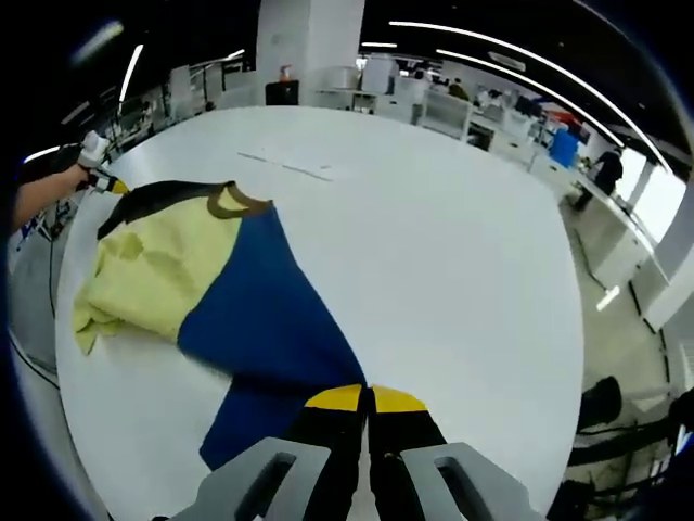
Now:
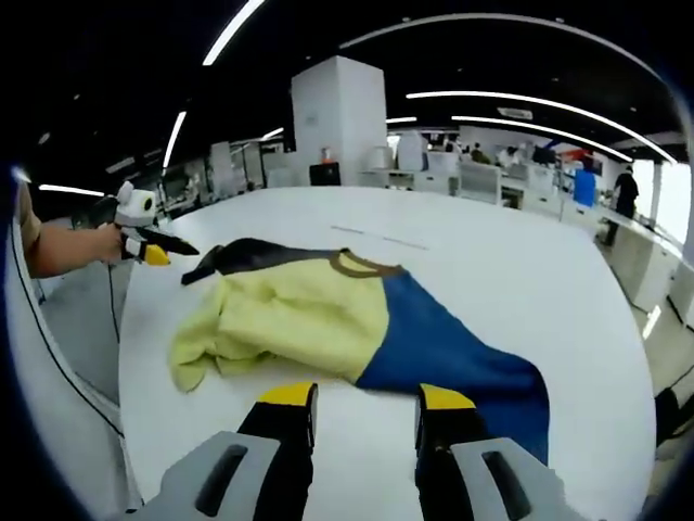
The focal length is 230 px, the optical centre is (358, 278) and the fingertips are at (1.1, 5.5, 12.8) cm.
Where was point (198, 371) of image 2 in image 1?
[90, 336]
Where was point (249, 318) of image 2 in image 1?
[109, 279]
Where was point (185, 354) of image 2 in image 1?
[80, 321]
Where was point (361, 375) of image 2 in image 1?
[176, 342]
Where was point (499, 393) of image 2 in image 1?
[298, 383]
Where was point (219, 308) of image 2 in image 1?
[96, 269]
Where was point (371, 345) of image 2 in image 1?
[187, 307]
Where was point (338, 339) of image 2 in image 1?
[167, 299]
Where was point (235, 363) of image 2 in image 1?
[107, 327]
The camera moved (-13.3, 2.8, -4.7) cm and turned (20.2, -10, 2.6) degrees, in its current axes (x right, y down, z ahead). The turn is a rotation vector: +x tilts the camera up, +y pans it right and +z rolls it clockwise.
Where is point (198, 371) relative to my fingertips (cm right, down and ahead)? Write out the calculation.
Match in image 1: (90, 336)
Lens distortion: too large to triangulate
Estimated depth ≈ 19.4 cm
Right of the camera ≈ -17.7 cm
Down from the camera ≈ 10.3 cm
Offset = (right, down, depth) - fingertips = (-17.7, 10.3, 19.4) - (1.1, 5.5, 12.8) = (-18.8, 4.8, 6.6) cm
Between the fingers? no
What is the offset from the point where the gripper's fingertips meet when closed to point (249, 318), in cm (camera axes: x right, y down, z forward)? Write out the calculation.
Match in image 1: (109, 279)
Lens distortion: too large to triangulate
Estimated depth ≈ 21.2 cm
Right of the camera ≈ -11.0 cm
Down from the camera ≈ 4.1 cm
Offset = (right, down, depth) - fingertips = (-11.0, 4.1, 21.2) - (1.1, 5.5, 12.8) = (-12.1, -1.4, 8.4) cm
Between the fingers? no
